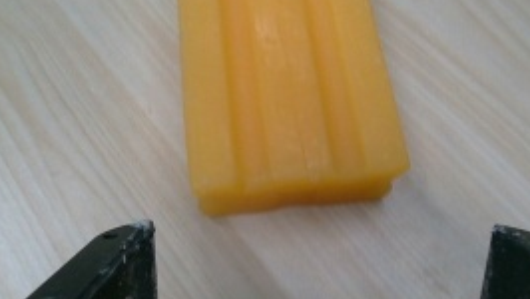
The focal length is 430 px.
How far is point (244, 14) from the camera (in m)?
0.160
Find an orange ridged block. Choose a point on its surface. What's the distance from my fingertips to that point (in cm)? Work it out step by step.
Where the fingertips would meet: at (310, 238), depth ≈ 11.2 cm
Orange ridged block: at (295, 136), depth ≈ 14.7 cm
Ahead = object depth - fingertip depth = 14.7 - 11.2 = 3.5 cm
Right of the fingertips ≈ -0.2 cm
Down from the fingertips ≈ -3.2 cm
Total distance = √(ahead² + right² + down²) = √(3.5² + (-0.2)² + (-3.2)²) = 4.7 cm
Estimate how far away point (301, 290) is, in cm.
16.0
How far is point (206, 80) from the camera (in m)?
0.151
